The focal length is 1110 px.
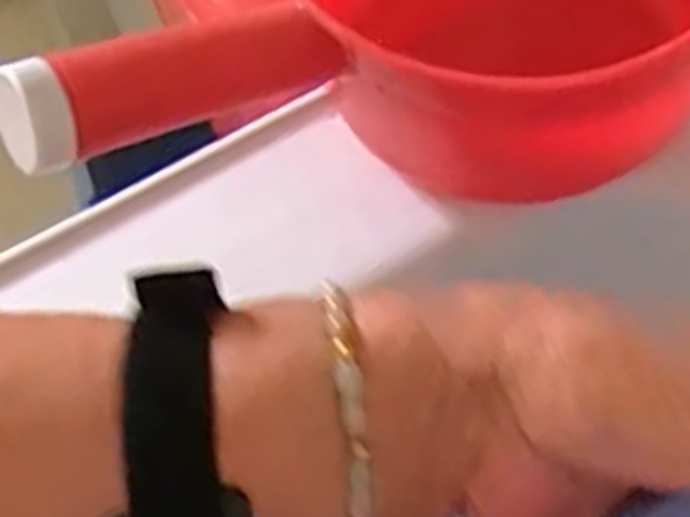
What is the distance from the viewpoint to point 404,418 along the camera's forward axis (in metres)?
0.273

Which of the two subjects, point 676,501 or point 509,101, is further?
point 509,101

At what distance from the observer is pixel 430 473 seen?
27.6 cm

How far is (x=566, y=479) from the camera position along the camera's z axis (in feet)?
0.904

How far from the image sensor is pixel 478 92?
0.374m

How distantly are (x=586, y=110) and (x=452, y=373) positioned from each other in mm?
155

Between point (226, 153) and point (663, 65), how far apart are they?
19.7cm

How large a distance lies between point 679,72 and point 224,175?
0.663 feet

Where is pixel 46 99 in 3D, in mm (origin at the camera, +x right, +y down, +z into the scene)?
(-91, -49, 340)

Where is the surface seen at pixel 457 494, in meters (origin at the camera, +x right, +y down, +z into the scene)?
(0.028, 0.058, 0.279)

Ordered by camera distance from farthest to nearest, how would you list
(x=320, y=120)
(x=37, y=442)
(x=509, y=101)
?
(x=320, y=120), (x=509, y=101), (x=37, y=442)

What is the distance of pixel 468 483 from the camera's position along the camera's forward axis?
0.277m

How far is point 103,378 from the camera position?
0.264 m

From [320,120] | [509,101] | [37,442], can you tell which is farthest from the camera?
[320,120]

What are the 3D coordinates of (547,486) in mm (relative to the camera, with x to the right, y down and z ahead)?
(50, 56, 277)

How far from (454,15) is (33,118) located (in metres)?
0.268

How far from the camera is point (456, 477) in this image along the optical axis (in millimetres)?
277

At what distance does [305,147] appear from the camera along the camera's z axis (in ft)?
1.626

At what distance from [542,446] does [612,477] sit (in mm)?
18

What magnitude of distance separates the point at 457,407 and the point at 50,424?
96 millimetres

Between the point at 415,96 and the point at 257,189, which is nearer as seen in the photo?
the point at 415,96

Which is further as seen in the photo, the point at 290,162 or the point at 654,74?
the point at 290,162

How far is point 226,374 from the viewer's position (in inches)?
10.68
